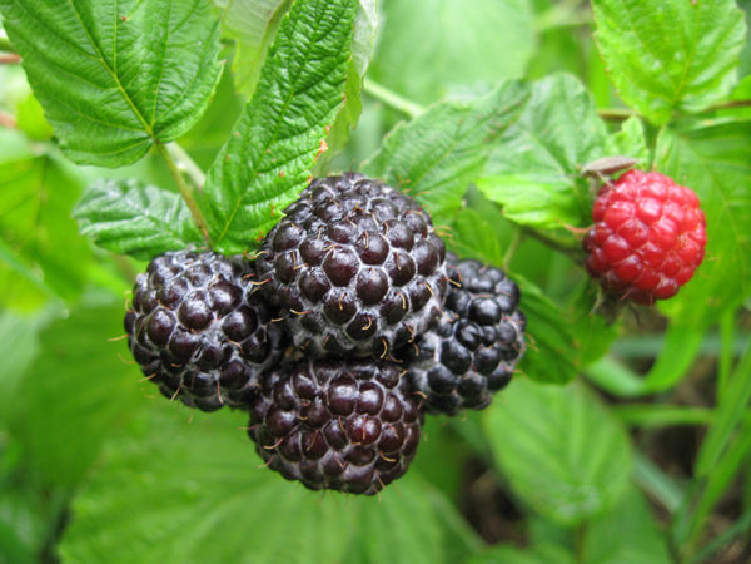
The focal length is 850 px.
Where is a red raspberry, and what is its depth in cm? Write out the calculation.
Position in the image: (645, 237)
Endpoints: (630, 298), (660, 174)
Size in the image = sqrt((660 - 630)**2 + (298 - 174)**2) = 128 px
True size ~ 1.0 cm
Distance = focal length * true size / size in the image = 850 * 1.0 / 128 = 6.6 cm
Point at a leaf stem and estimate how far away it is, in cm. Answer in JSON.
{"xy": [184, 189], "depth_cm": 6.5}
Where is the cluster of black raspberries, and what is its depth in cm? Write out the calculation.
Position in the image: (332, 335)
Endpoints: (129, 335), (523, 331)
Size in the image = sqrt((523 - 129)**2 + (335 - 331)**2) = 394 px
True size ~ 2.8 cm
Distance = focal length * true size / size in the image = 850 * 2.8 / 394 = 6.0 cm
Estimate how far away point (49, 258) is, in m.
0.093
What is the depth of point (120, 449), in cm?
9.9
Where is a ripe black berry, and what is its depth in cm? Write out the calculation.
Position in the image: (353, 268)
Endpoints: (280, 221), (433, 318)
Size in the image = sqrt((433 - 280)**2 + (318 - 221)**2) = 181 px
True size ~ 1.3 cm
Distance = focal length * true size / size in the image = 850 * 1.3 / 181 = 6.1 cm
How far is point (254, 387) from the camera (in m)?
0.064
